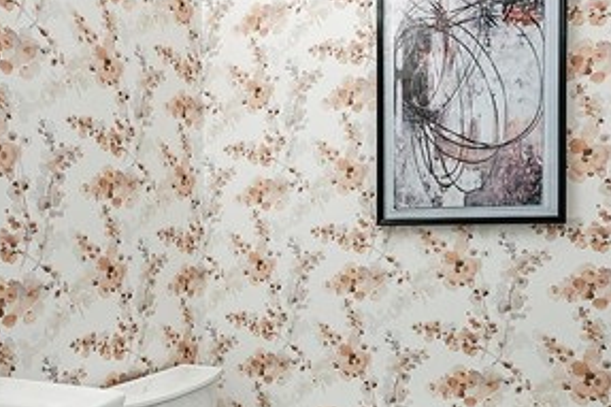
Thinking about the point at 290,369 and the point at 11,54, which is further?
the point at 290,369

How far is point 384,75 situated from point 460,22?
0.84 feet

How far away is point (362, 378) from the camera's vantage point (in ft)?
5.79

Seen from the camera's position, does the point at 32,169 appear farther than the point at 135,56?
No

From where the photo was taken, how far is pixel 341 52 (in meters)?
1.84

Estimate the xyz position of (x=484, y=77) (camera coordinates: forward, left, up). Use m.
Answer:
(1.62, -0.49, 0.34)

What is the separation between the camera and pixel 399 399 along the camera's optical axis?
171 centimetres

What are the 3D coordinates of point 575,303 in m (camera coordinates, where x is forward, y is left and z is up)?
(1.51, -0.70, -0.26)

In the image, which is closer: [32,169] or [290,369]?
[32,169]

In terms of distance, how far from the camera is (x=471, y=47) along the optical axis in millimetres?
1645

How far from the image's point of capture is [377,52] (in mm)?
1760

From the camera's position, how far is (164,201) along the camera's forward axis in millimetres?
1868

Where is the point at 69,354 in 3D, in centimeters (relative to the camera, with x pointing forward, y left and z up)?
(150, 61, -39)

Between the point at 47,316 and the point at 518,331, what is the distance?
1221 mm

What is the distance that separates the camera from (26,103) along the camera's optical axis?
144 cm

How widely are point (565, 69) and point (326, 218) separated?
79 cm

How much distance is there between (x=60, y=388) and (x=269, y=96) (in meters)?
1.14

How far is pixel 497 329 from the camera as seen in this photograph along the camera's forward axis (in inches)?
62.6

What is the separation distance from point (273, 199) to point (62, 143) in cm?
67

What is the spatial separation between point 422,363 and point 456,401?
14 cm

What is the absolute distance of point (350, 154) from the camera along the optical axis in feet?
5.96
